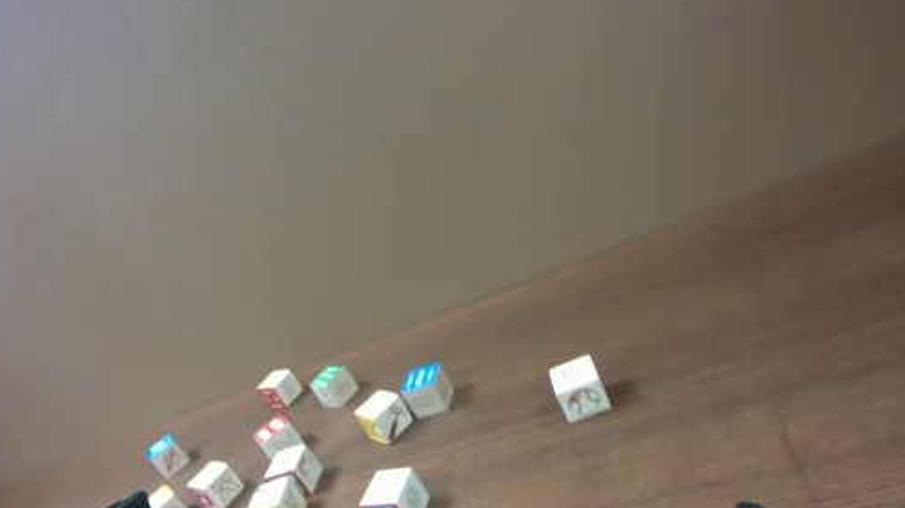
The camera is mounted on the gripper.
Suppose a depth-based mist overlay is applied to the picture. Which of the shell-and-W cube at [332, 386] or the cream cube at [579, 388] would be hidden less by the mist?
the cream cube
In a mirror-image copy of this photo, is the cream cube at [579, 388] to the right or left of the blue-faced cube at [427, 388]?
left
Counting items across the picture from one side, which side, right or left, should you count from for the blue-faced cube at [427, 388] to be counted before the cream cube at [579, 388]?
left
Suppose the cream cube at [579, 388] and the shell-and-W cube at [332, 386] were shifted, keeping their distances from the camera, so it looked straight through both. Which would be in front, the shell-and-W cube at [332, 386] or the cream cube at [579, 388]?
the cream cube
